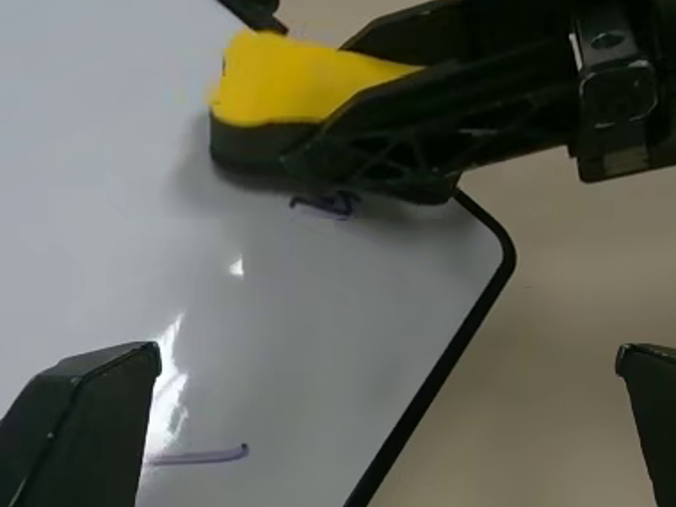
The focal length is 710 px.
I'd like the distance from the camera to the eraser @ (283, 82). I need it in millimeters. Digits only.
179
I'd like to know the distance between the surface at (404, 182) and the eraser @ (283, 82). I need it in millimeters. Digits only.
39
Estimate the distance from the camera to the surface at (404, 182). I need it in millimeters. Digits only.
176
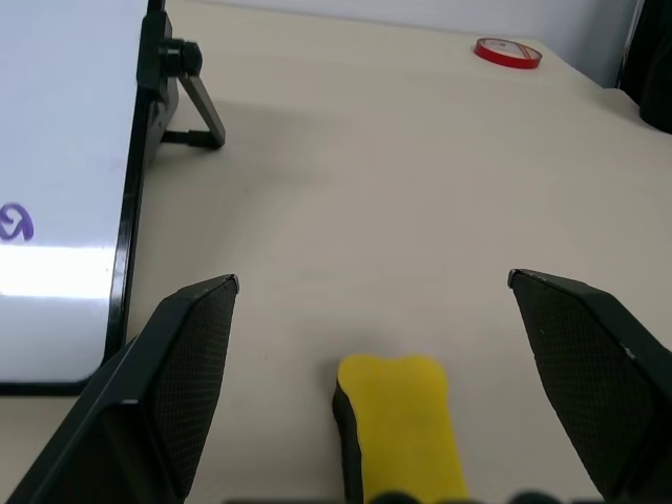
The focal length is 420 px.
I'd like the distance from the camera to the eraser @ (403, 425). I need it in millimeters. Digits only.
138
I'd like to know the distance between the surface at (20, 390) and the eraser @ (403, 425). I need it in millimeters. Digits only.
127
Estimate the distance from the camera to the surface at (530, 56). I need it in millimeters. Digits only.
505
